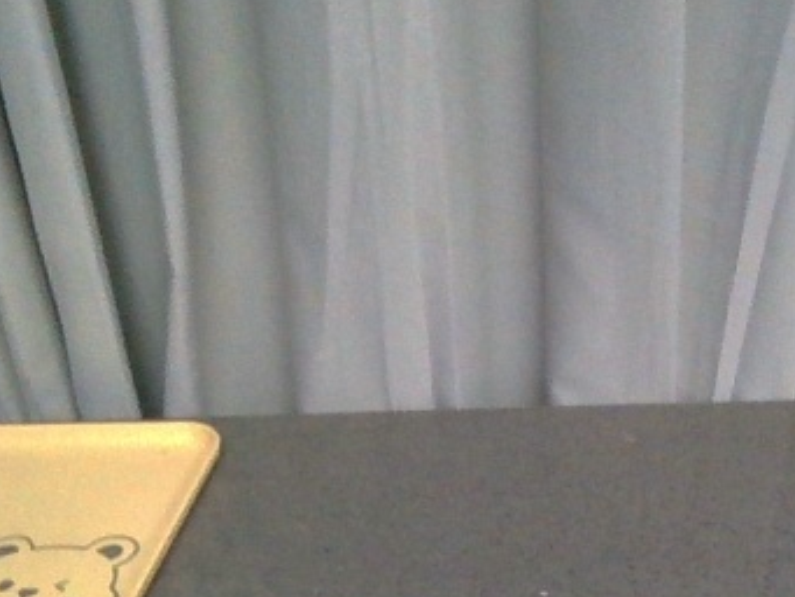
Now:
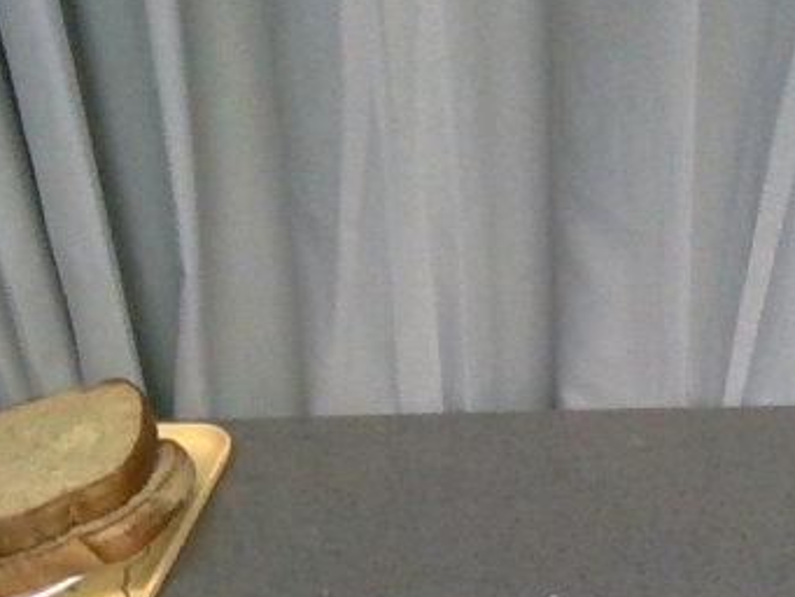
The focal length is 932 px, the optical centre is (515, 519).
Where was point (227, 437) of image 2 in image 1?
[216, 435]
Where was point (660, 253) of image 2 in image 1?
[649, 249]
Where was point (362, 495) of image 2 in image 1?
[352, 493]
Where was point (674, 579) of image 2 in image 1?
[664, 575]
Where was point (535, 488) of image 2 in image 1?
[525, 485]
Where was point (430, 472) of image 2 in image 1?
[420, 469]
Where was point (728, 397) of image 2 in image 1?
[718, 392]
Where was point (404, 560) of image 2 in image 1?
[394, 558]
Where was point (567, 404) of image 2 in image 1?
[558, 400]
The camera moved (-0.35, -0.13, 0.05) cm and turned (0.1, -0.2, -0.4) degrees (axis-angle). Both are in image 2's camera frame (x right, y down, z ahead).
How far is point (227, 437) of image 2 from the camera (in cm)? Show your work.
In image 1: (216, 435)
Lens distortion: small
With the camera's turn undone = (216, 435) rotated by (-0.1, 0.2, 0.4) degrees = (220, 435)
Parallax in x = 220 - 227 = -7 px, too small to triangulate
Depth ≈ 64.3 cm
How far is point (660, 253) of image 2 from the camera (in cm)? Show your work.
In image 1: (649, 249)
Lens distortion: small
With the camera's turn undone = (649, 249) rotated by (-0.1, 0.2, 0.4) degrees = (654, 252)
Parallax in x = 654 - 660 = -6 px, too small to triangulate
Depth ≈ 60.0 cm
